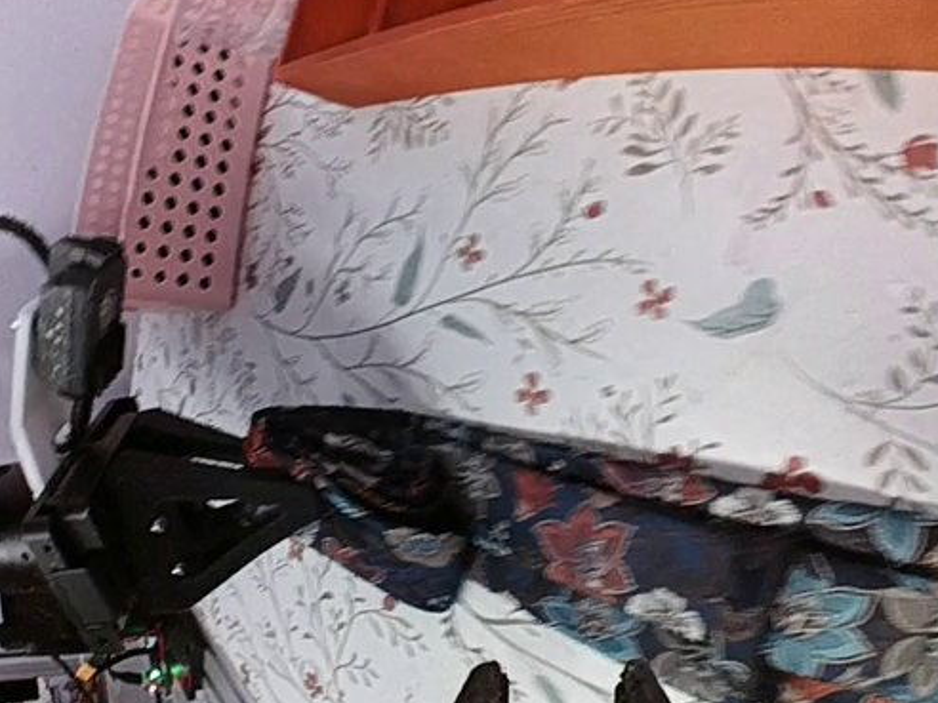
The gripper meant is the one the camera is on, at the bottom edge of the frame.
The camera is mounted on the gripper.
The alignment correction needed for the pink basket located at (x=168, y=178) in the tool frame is 228 millimeters to the left and 38 millimeters up.
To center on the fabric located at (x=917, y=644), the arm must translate right.
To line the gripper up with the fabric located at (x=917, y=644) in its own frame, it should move 83 millimeters to the right and 27 millimeters down.
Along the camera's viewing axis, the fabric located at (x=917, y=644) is 123 millimeters out.
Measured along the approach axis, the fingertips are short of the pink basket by 284 millimeters.
